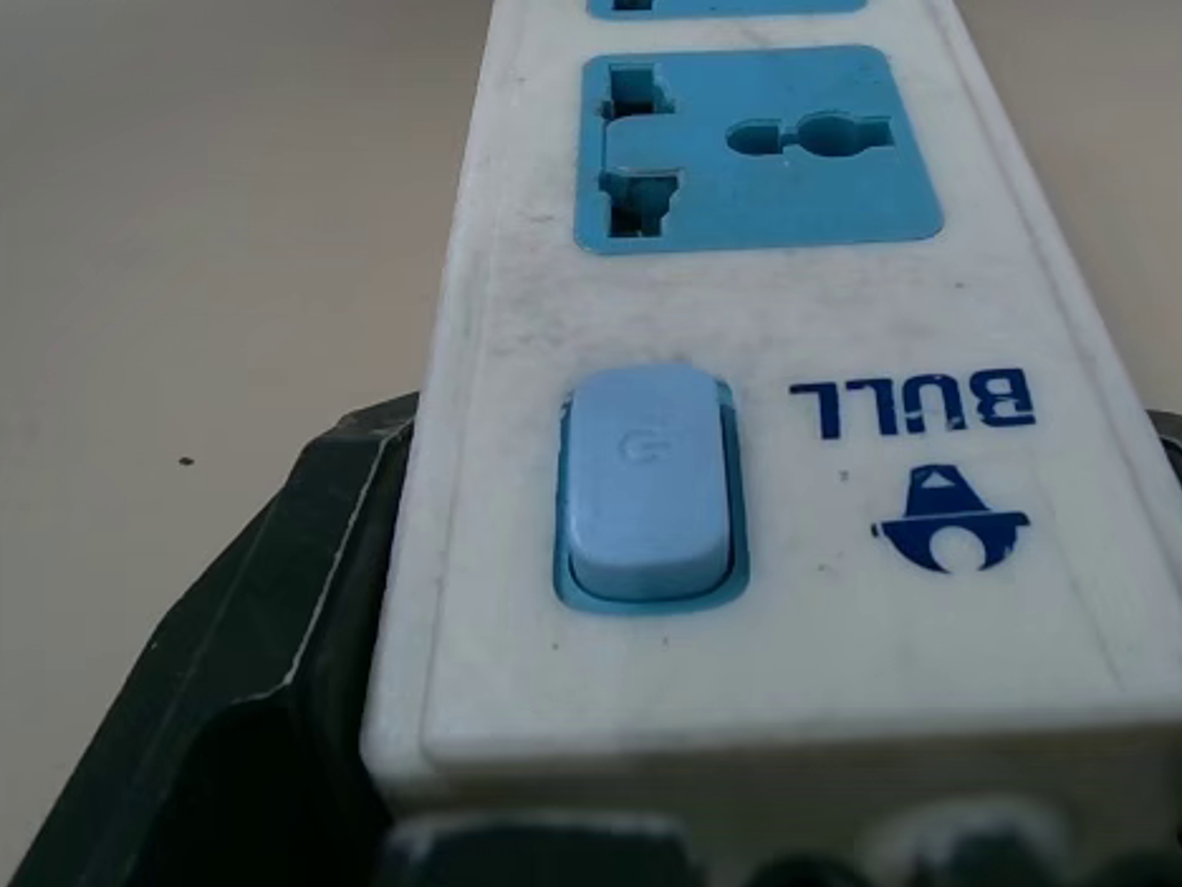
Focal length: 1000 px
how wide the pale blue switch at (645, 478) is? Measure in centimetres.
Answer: 1.1 cm.
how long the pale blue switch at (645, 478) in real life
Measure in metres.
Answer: 0.017 m.
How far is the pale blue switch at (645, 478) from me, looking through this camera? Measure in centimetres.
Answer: 6.6 cm.
